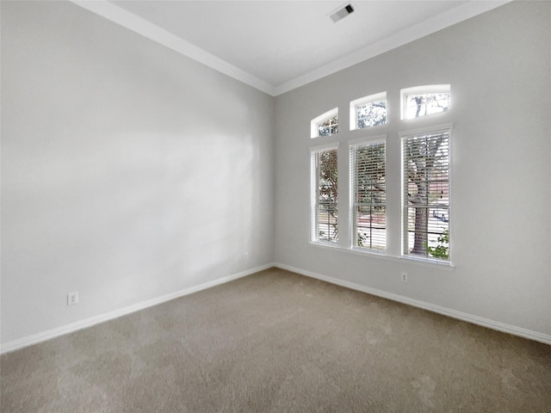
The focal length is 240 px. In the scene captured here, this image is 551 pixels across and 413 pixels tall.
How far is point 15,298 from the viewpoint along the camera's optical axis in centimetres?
222

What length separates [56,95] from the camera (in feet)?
7.93

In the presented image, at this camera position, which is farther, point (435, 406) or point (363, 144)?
point (363, 144)

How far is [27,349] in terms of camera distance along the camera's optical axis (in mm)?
2203

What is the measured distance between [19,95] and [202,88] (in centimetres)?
203

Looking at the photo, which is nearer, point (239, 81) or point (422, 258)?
point (422, 258)

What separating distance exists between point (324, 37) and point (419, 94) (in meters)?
1.48

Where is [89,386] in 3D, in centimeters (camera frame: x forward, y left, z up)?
(176, 136, -131)

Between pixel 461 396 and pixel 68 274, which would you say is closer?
pixel 461 396

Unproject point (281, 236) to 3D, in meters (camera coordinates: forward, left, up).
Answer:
(4.73, -0.11, -0.58)

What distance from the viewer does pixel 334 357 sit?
6.84ft

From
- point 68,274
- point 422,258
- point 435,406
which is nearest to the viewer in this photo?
point 435,406

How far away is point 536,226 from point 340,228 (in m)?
2.13

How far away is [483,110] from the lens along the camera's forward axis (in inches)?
103

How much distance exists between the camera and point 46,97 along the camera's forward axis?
2.36 m

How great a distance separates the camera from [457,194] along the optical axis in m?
2.79

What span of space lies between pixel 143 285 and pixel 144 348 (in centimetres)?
99

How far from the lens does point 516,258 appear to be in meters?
2.46

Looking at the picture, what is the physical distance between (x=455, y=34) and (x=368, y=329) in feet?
11.3

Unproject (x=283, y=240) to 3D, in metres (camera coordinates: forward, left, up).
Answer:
(4.68, -0.16, -0.66)

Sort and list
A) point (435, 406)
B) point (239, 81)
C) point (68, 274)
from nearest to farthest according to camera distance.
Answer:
point (435, 406) → point (68, 274) → point (239, 81)

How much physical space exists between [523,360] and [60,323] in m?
4.28

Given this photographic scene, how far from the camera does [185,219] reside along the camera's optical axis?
3.44 metres
